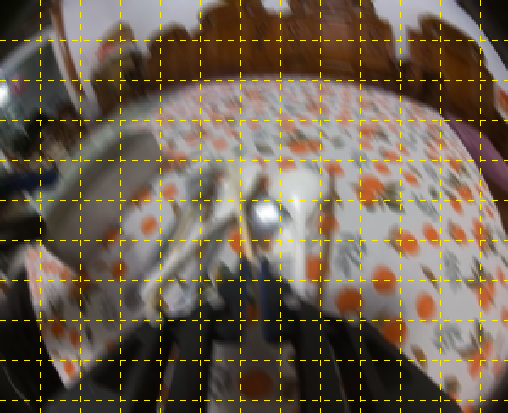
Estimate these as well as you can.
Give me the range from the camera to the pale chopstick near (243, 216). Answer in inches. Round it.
Maybe 6 in.
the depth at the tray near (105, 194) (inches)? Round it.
Somewhere near 7 in.
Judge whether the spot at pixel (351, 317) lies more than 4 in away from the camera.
No
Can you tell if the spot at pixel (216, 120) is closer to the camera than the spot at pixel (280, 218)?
No
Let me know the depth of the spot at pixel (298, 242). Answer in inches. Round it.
About 5 in from the camera.
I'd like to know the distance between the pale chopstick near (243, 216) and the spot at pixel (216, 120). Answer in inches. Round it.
About 10 in.
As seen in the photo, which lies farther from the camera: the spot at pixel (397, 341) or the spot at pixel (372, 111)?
That would be the spot at pixel (372, 111).
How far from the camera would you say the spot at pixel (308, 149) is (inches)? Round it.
I'd estimate 9 in.
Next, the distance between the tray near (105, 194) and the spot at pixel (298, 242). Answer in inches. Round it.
~8 in
